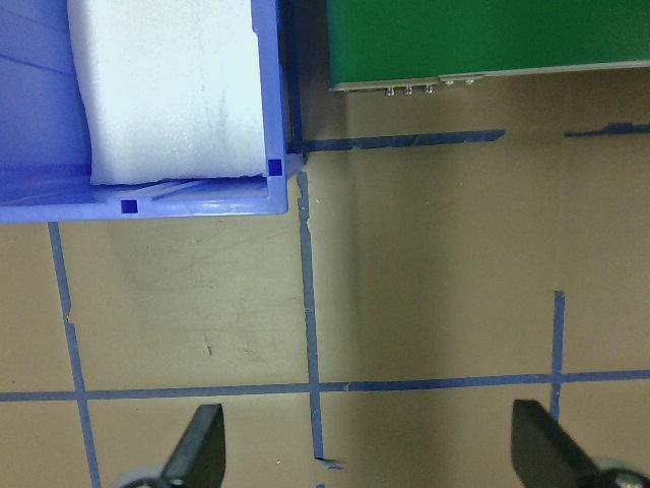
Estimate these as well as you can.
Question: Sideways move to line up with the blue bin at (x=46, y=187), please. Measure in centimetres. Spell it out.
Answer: left twenty-three centimetres

